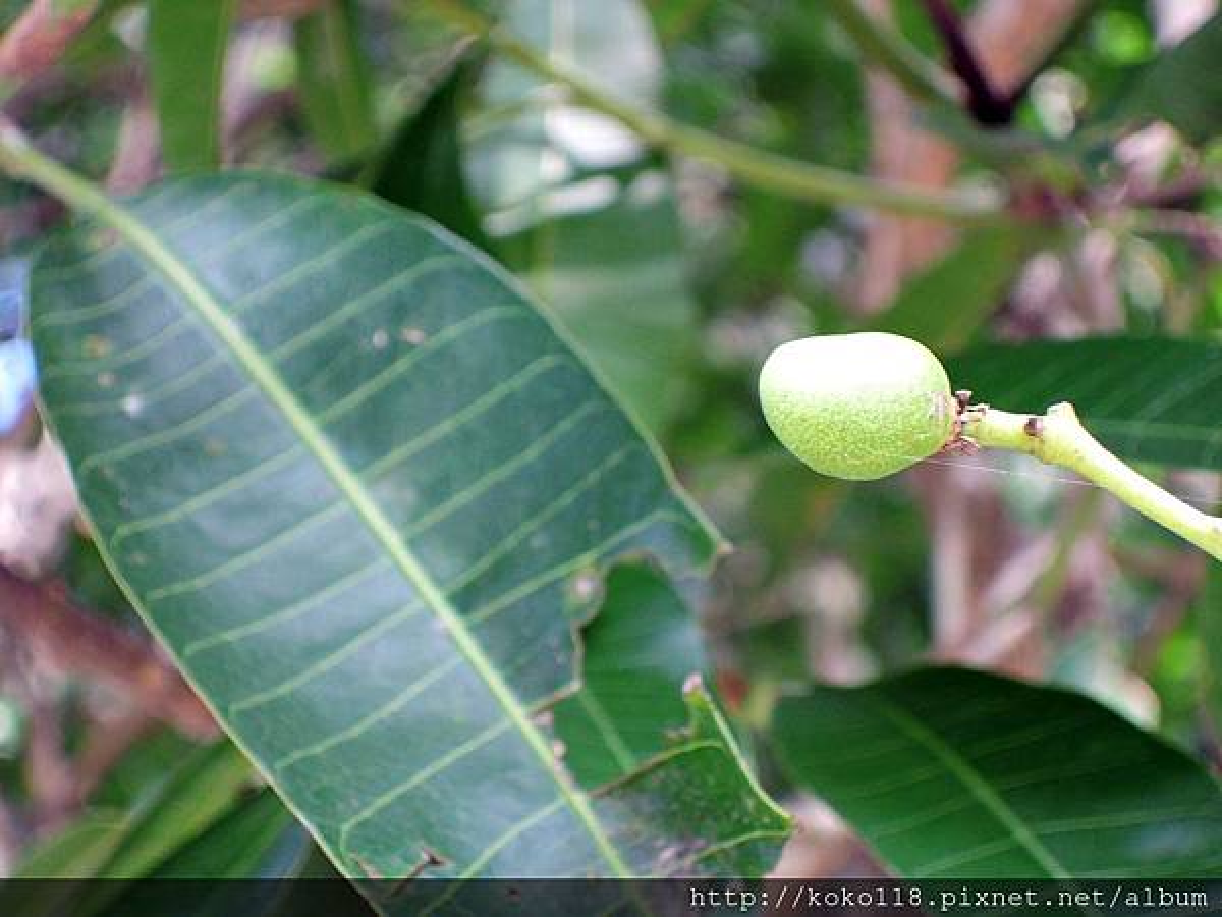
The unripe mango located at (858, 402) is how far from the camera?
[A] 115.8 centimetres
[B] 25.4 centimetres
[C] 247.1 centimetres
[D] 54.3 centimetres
[B]
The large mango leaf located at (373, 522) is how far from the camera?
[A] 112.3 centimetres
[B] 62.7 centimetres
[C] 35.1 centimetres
[C]
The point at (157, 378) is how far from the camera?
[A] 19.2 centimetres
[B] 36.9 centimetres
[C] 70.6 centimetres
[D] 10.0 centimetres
[B]
